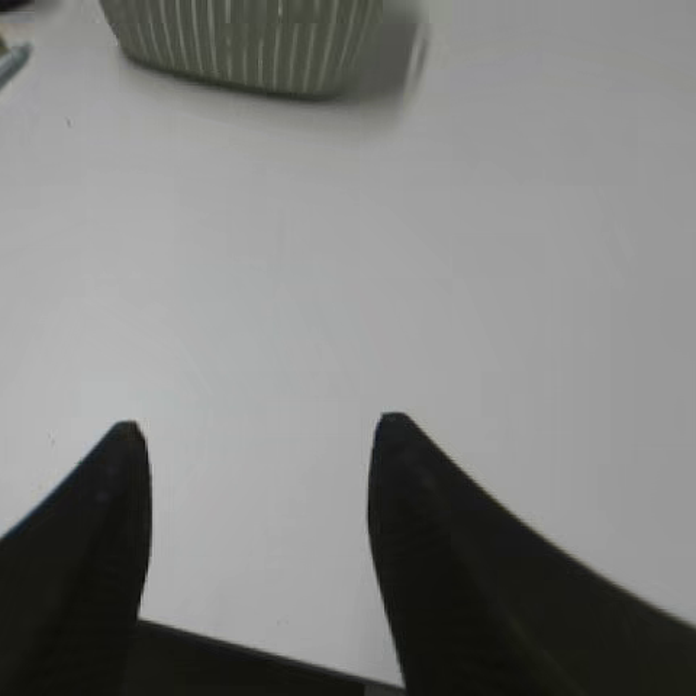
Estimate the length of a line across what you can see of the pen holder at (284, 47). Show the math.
Real size ~ 17.3 cm
Edge pixels: (122, 48), (364, 48)
Size in the image = 364 - 122 = 242 px
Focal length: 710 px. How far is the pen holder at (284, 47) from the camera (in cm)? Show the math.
Distance = focal length * real size / size in the image = 710 * 17.3 / 242 = 50.8 cm
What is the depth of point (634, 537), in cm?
35.0
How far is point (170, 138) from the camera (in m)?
0.485
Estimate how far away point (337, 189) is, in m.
0.465
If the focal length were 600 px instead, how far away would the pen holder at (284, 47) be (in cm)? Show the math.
Distance = focal length * real size / size in the image = 600 * 17.3 / 242 = 42.9 cm
